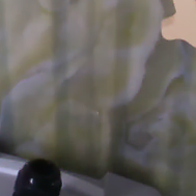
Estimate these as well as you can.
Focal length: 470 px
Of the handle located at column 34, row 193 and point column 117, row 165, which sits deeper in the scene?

Point column 117, row 165.

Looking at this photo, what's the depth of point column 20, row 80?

31.3cm.

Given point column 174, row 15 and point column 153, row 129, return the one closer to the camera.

Point column 174, row 15.

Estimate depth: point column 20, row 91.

31.8cm.

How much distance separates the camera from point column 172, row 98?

30.7cm.

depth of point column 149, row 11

28.1cm.

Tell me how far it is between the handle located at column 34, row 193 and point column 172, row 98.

12.2cm.

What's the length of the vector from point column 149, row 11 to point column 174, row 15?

1.7cm.

